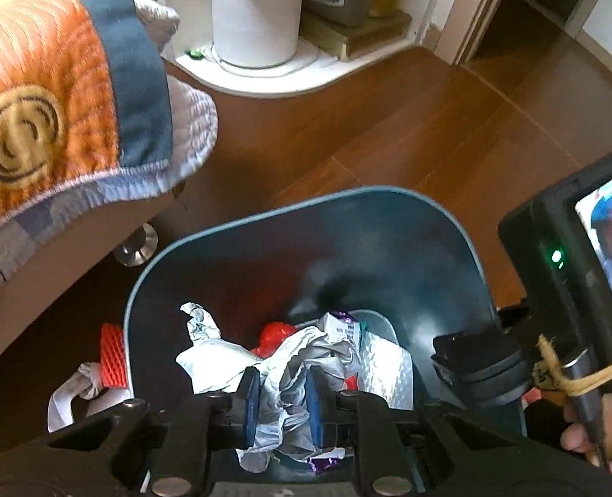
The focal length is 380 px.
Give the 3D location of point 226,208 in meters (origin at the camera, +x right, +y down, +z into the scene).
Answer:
(-0.124, -0.064, 0.576)

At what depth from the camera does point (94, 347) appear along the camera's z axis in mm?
455

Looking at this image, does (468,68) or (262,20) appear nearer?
(262,20)

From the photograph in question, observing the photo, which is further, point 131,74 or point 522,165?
point 522,165

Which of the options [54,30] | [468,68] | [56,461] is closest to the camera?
[56,461]

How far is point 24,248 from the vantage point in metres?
0.244

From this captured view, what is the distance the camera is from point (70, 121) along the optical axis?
0.702 ft

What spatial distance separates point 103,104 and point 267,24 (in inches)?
20.55

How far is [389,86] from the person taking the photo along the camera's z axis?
0.762 metres

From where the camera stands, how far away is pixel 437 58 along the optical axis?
85.3 cm

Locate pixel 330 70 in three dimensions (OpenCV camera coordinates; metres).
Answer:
(0.056, -0.383, 0.740)

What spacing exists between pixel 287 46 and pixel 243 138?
0.244 m

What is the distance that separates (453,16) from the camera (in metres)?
0.741

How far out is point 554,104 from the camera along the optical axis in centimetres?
87.4

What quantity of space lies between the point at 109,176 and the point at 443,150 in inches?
24.43

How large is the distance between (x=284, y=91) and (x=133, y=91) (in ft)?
1.647

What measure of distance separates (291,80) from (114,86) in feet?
1.787

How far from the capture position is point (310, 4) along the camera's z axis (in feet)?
2.316

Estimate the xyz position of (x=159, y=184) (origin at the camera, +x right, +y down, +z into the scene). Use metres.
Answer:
(-0.118, -0.054, 0.285)

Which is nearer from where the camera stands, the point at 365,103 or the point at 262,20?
the point at 262,20

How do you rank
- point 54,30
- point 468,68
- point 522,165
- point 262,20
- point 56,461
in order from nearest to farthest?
point 56,461, point 54,30, point 262,20, point 522,165, point 468,68

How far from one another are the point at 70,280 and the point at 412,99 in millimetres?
729

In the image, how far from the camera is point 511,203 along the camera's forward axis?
65.9cm
